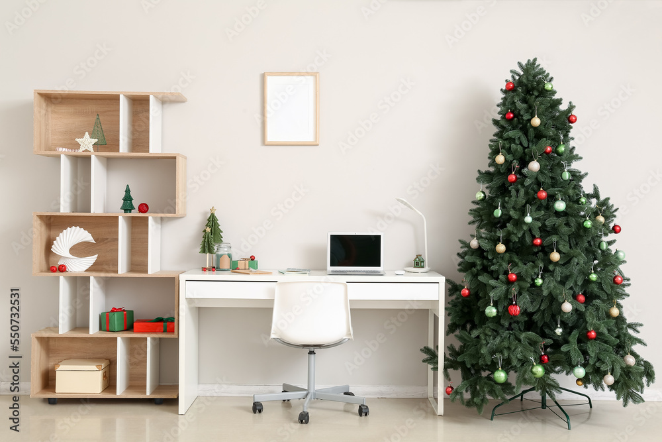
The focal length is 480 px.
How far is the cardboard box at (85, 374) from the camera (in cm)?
289.5
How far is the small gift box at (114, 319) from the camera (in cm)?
297.9
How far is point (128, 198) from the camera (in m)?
3.01
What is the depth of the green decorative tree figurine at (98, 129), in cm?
303.9
